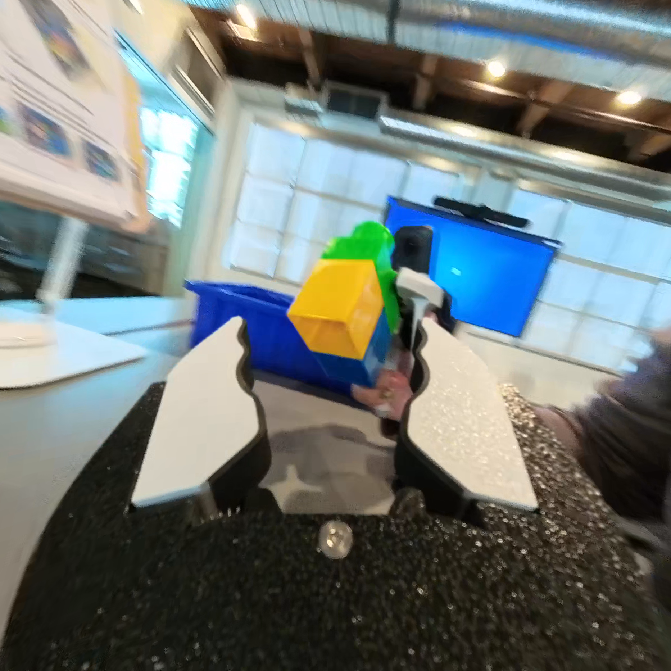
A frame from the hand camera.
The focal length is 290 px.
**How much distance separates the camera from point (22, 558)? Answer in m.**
~0.125 m

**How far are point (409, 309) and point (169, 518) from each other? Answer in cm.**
~16.7 cm

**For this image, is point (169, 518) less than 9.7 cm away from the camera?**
Yes

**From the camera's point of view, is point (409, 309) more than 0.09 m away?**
Yes

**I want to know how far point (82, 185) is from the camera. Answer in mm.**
~333 mm

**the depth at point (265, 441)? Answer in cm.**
~7.2 cm

